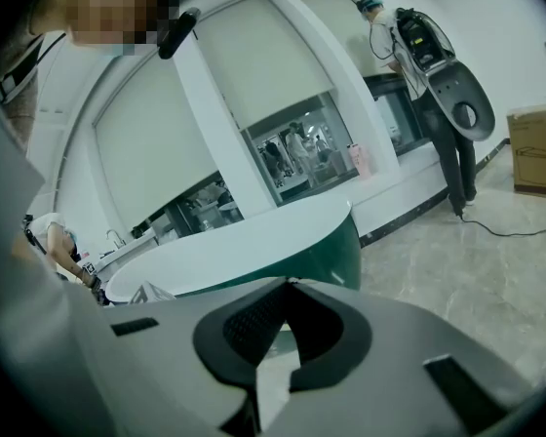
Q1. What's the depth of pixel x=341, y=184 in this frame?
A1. 107 cm

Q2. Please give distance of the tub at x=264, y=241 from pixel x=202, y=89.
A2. 113 cm

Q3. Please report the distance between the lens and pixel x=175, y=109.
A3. 93 cm

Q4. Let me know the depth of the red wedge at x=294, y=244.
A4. no red wedge in view

